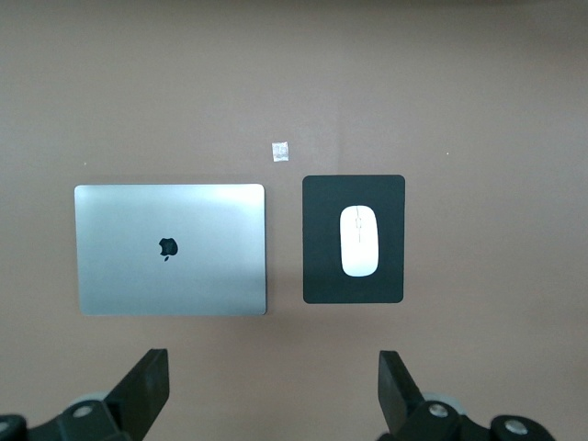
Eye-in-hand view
Input: how far away is the spot at [170, 41] from the camera in this shot
Output: 550 mm
Input: Can you tell if the spot at [503, 152] is more than 700 mm away from the camera? Return a boolean.
Output: False
Input: Camera distance of the spot at [462, 260]?
Output: 572 mm
Input: What is the distance between the camera and the spot at [130, 73]?
Output: 554 mm
Input: What's the camera depth reading for the spot at [202, 401]?
Output: 596 mm
Input: What's the z-distance of the spot at [166, 425] from the camera?
Output: 600 mm
Input: Compute the depth of the spot at [437, 256] in camera coordinates.
Output: 572 mm
